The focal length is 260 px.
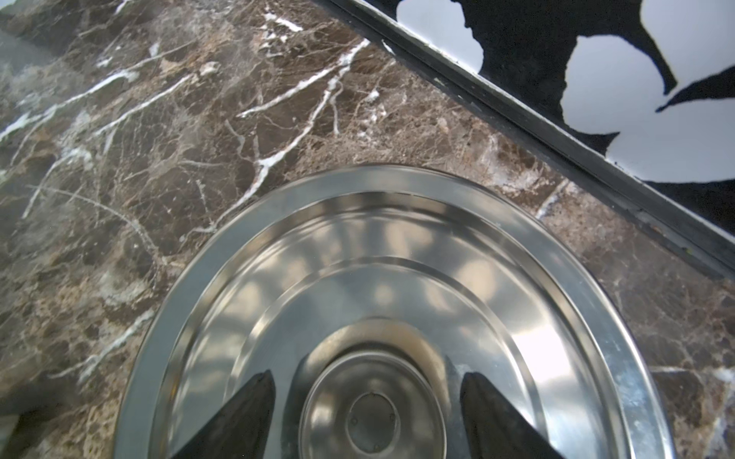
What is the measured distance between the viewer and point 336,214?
162mm

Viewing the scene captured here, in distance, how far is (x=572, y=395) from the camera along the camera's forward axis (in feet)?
0.40

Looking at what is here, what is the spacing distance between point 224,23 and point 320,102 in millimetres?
125

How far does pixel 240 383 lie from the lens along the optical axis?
13.6cm

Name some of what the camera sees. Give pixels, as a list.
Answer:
- knob (372,417)

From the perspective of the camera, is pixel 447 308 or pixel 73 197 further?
pixel 73 197

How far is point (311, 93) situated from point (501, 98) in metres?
0.18

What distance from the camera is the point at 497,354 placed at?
126 mm

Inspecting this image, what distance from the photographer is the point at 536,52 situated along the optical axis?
0.713 ft

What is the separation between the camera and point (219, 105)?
7.79 inches

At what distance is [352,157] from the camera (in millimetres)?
179

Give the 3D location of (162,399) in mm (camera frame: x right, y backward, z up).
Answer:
(-107, -136, -81)

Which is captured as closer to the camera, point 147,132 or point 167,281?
point 167,281

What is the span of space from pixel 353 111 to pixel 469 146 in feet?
0.28

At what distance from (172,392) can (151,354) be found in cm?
2.4

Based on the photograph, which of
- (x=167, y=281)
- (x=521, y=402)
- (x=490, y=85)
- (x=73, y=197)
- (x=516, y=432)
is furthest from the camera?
(x=490, y=85)

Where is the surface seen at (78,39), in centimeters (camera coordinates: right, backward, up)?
(-25.3, -22.8, 16.3)

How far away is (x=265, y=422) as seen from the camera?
8.8cm
